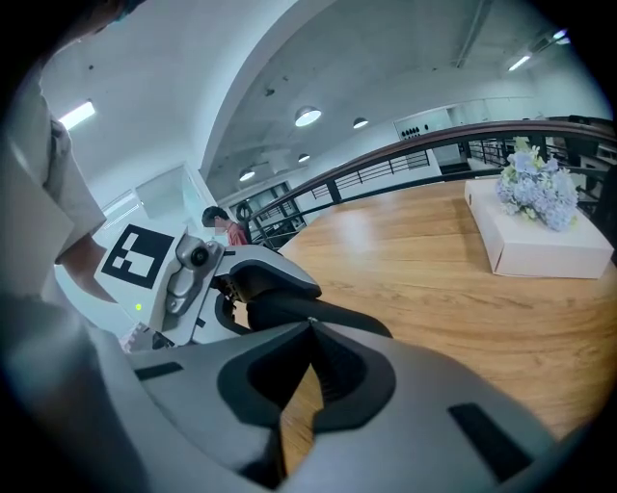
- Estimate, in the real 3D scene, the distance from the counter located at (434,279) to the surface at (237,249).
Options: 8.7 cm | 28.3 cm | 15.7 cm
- 28.3 cm
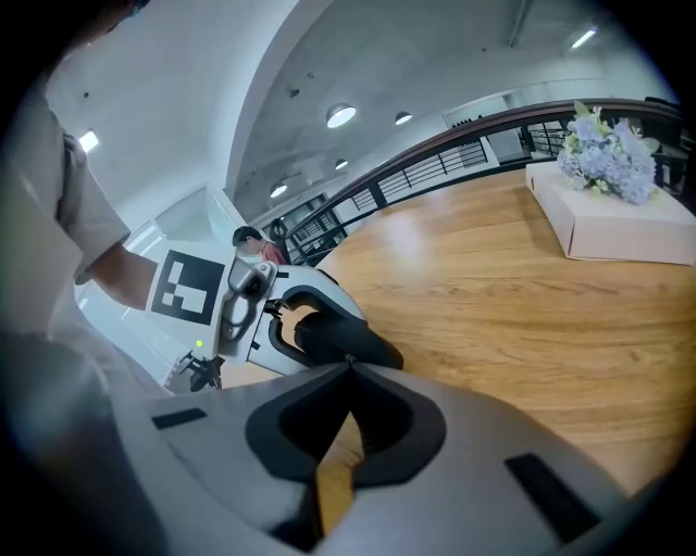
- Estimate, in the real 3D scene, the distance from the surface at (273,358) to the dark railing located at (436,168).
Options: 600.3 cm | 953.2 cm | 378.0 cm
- 600.3 cm
